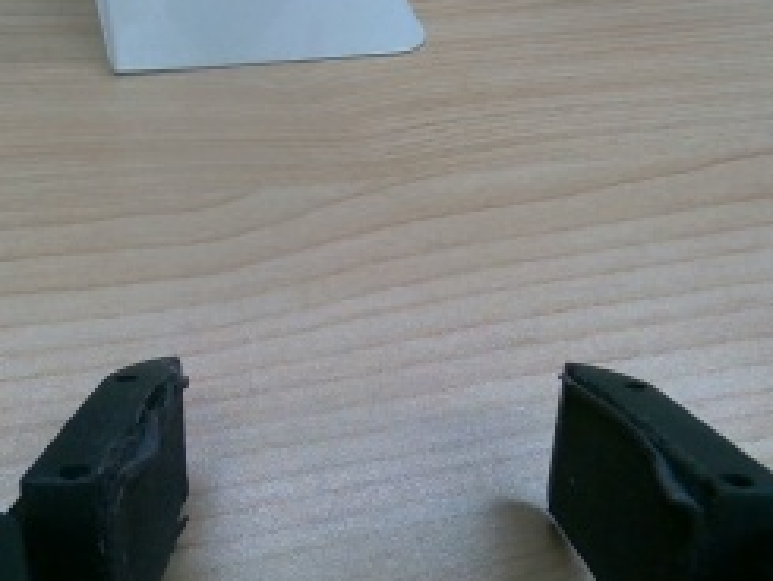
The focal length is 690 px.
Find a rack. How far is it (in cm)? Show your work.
Position in the image: (257, 29)
Edges: (102, 33), (424, 33)
Span in the image = 424 - 102 = 322 px
Actual span ≈ 8.6 cm
Depth = focal length · actual span / span in the image = 690 · 8.6 / 322 = 18.4 cm
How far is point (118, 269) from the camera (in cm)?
13.4
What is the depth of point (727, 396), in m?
0.123
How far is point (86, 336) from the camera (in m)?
0.125
